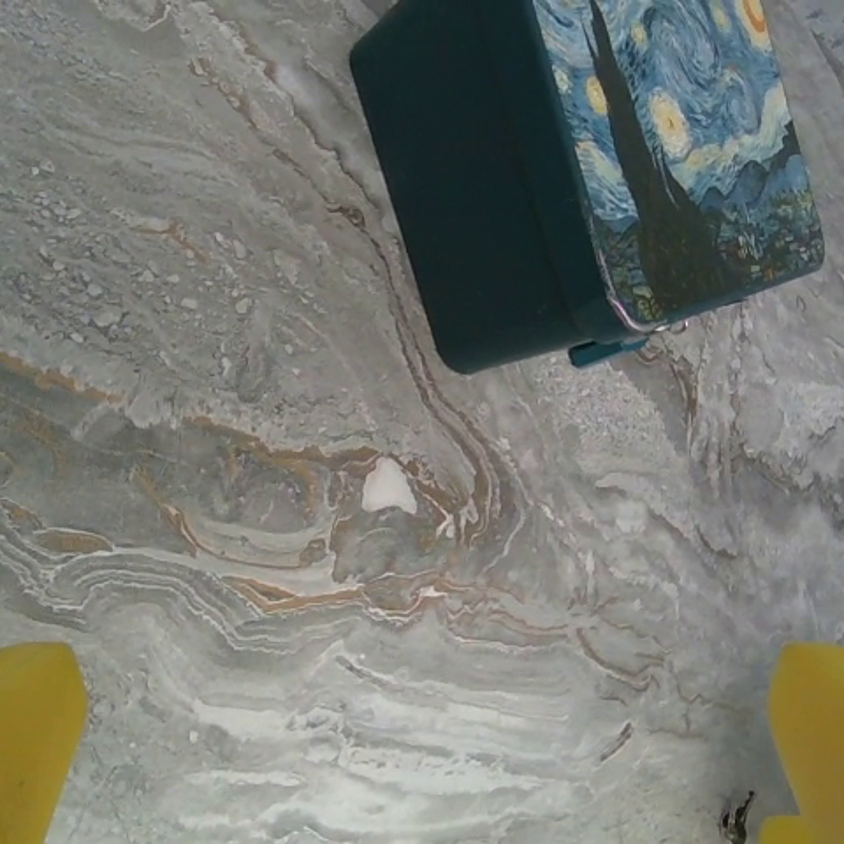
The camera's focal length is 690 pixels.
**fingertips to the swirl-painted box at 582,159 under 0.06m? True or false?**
False

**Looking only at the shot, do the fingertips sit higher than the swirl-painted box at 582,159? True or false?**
False

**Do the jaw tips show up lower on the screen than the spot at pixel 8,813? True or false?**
False

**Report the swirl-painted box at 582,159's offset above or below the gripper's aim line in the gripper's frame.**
0.056m up

